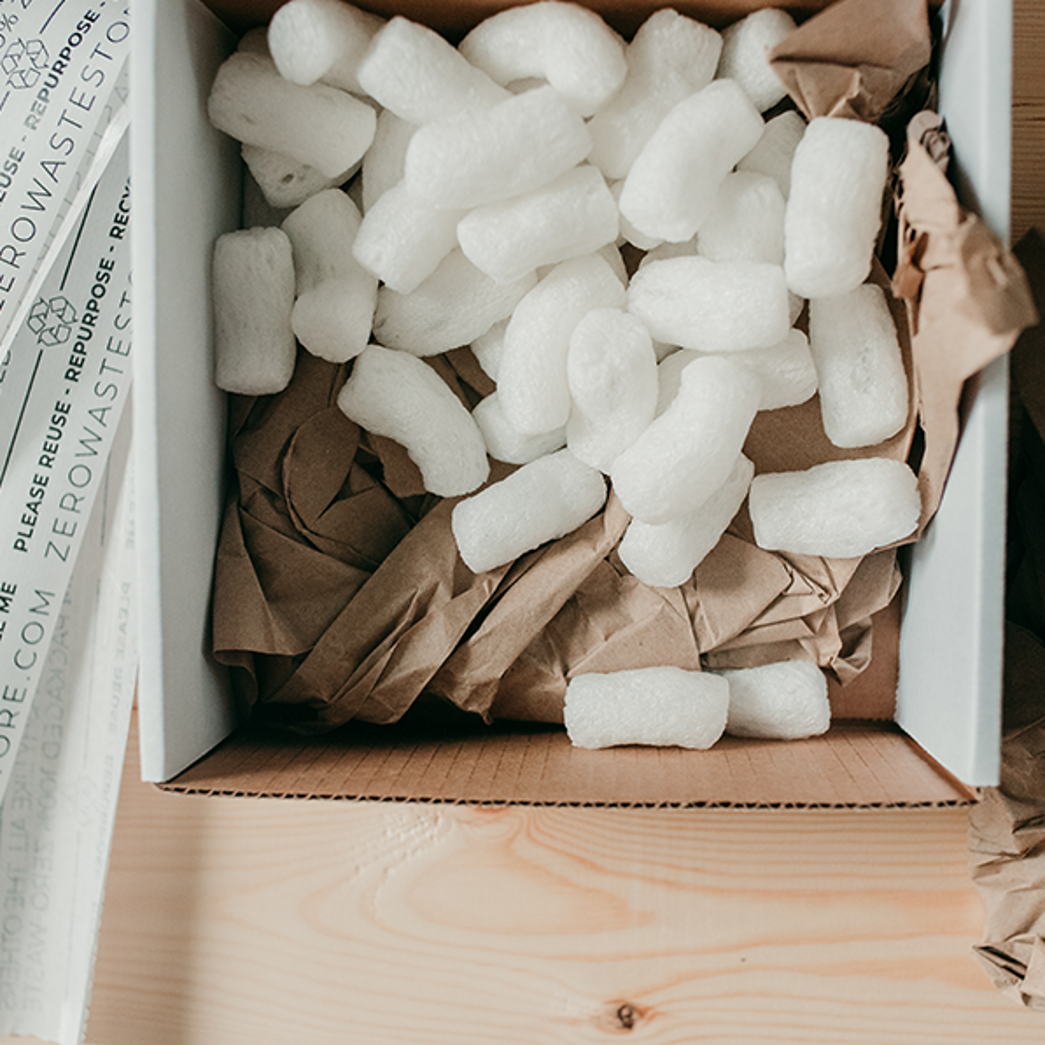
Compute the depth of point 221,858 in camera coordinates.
47.6 centimetres
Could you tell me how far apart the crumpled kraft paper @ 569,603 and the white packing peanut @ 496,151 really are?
13.7 centimetres
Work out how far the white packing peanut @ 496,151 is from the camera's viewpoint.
38.6 centimetres
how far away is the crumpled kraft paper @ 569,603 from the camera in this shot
43.7 centimetres
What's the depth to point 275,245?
40.9 centimetres
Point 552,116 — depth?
39.0 centimetres
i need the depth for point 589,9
40.4 centimetres
